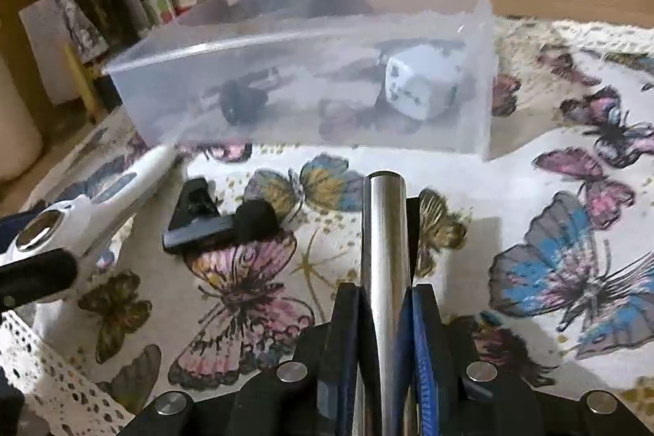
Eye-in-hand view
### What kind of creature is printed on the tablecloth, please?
Butterflies

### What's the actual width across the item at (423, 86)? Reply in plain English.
I'd say 1.4 inches.

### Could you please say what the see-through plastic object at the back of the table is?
It is a clear plastic box or container.

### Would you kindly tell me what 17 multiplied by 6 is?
102

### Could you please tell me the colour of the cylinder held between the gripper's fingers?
The cylinder is silver.

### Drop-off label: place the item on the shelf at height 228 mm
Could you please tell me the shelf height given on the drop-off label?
228 mm

